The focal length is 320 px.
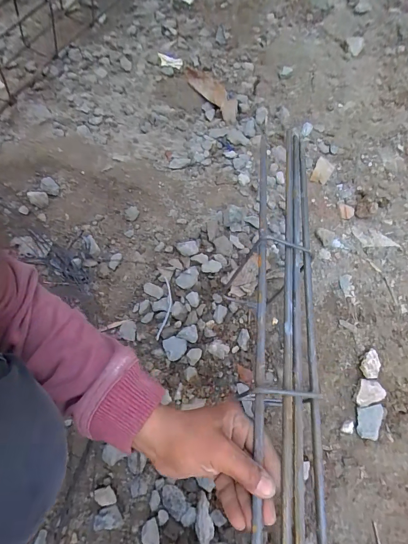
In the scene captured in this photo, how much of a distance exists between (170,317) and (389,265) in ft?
1.410

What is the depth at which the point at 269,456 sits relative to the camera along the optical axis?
0.286m

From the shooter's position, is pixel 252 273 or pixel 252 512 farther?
pixel 252 273

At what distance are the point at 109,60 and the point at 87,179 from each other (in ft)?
1.350

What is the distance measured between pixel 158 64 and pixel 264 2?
0.614m

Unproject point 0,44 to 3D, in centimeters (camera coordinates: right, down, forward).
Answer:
(-52.8, -59.0, 84.0)

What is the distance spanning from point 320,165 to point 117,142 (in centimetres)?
44.8

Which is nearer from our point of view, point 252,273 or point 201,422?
point 201,422

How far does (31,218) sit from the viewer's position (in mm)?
611

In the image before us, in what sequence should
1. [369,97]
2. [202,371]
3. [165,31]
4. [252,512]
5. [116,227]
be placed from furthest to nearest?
[165,31] > [369,97] > [116,227] > [202,371] > [252,512]

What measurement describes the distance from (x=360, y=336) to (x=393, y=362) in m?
0.066

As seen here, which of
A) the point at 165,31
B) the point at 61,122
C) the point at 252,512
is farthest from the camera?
the point at 165,31

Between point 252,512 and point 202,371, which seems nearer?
point 252,512

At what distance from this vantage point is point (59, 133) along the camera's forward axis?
71.0cm

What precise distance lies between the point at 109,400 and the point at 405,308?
1.772 ft

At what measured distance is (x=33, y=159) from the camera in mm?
628

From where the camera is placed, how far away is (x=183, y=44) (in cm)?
94.4

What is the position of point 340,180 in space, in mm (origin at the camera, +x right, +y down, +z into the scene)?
(297, -199, 706)

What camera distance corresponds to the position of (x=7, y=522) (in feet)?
0.510

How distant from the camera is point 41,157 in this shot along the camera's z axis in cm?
64.9

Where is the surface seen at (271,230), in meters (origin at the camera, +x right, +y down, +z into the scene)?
(0.131, -0.081, 0.634)

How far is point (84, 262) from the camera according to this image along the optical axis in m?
0.582

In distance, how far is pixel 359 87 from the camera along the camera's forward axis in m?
0.870
